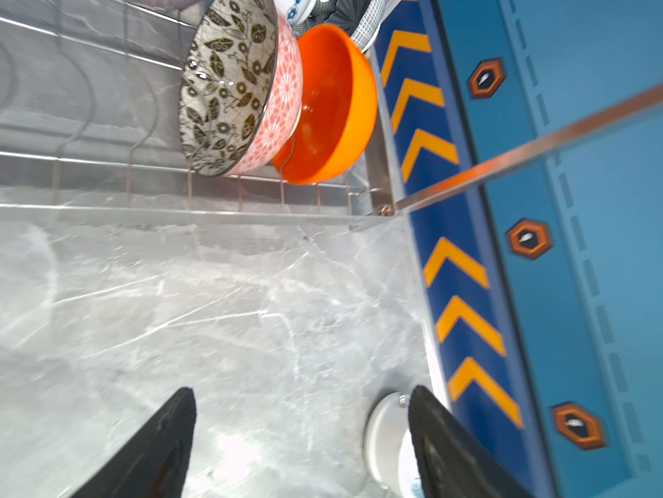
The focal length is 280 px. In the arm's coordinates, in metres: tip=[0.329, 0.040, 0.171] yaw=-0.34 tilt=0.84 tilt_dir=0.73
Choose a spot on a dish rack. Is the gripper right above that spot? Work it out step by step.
Dish rack: at (47, 85)
Where the gripper would land: (212, 352)
Offset right in the image ≈ -0.138 m
Offset up in the image ≈ 0.181 m
Image right, in the arm's axes = (cos(yaw), sin(yaw)) = (cos(-0.34), sin(-0.34)) = (0.943, -0.333)
Image up, in the arm's axes = (-sin(yaw), cos(yaw)) = (0.333, 0.943)
Move = offset right · image right + offset up · image up = -0.138 · (0.943, -0.333) + 0.181 · (0.333, 0.943) = (-0.070, 0.217) m
Goal = tip + move = (0.329, 0.040) + (-0.070, 0.217) = (0.259, 0.257) m
Length of the move = √((-0.070)² + 0.217²) = 0.228 m
Lined up (within 0.02 m)? 0.228 ≥ 0.02, so no
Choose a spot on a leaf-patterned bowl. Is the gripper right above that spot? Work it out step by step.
Leaf-patterned bowl: at (230, 64)
Where the gripper would land: (212, 352)
Offset right in the image ≈ -0.017 m, after correcting for the viewing angle (in raw pixels, the point is right of the landing spot)
Offset up in the image ≈ 0.212 m
Image right, in the arm's axes = (cos(yaw), sin(yaw)) = (cos(-0.34), sin(-0.34)) = (0.943, -0.333)
Image up, in the arm's axes = (-sin(yaw), cos(yaw)) = (0.333, 0.943)
Move = offset right · image right + offset up · image up = -0.017 · (0.943, -0.333) + 0.212 · (0.333, 0.943) = (0.055, 0.206) m
Goal = tip + move = (0.329, 0.040) + (0.055, 0.206) = (0.384, 0.246) m
Length of the move = √(0.055² + 0.206²) = 0.213 m
Lined up (within 0.02 m)? 0.213 ≥ 0.02, so no
